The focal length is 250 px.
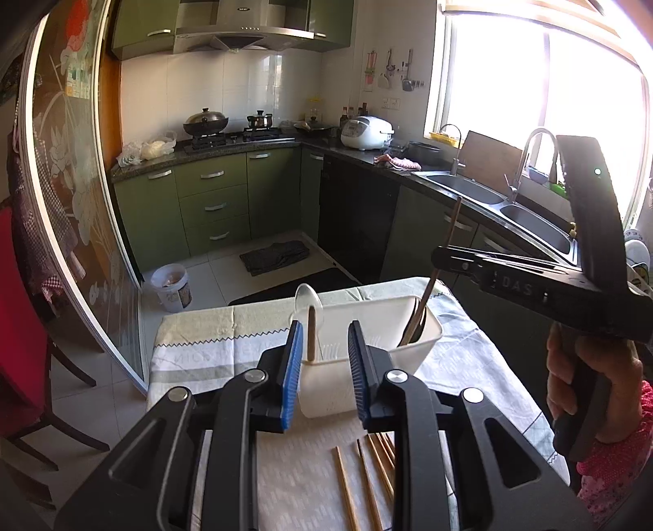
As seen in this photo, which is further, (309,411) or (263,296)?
(263,296)

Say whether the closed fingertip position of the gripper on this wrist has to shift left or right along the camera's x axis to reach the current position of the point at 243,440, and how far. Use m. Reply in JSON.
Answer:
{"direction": "left", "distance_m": 0.020}

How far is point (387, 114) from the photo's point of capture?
1.527m

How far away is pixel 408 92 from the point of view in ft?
4.327

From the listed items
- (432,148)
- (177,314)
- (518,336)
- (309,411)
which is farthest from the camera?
(432,148)

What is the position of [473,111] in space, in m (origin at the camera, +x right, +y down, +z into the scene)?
(0.910, -0.955, 1.114)

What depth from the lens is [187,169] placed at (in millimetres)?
1252

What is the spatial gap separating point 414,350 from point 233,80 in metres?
2.137

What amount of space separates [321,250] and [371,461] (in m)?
1.673

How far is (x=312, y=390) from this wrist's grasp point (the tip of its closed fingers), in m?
0.129

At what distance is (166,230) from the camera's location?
1.375 meters

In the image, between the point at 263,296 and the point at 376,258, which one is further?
the point at 263,296

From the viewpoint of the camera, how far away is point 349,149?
1.393 meters

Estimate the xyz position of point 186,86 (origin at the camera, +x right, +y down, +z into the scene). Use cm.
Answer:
(-102.4, -134.7, 129.2)

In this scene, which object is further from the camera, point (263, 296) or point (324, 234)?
point (324, 234)

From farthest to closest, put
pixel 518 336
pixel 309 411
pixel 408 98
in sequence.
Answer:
1. pixel 408 98
2. pixel 518 336
3. pixel 309 411

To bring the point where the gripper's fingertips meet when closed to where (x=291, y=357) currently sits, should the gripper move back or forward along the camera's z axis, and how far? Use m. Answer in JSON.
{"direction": "back", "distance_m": 0.037}

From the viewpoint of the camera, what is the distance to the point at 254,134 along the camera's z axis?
158.5 cm

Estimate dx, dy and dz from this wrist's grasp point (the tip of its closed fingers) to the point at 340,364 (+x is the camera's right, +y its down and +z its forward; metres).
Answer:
(0.014, 0.045, 0.067)

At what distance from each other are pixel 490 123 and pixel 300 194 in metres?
1.406

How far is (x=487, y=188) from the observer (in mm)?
1057

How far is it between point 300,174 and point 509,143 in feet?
4.642

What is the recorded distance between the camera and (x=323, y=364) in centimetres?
19.2

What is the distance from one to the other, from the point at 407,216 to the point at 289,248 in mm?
1030

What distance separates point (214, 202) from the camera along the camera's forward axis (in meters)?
1.481

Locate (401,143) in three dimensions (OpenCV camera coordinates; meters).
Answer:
(0.505, -0.816, 1.451)

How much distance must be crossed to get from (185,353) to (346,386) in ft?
0.889
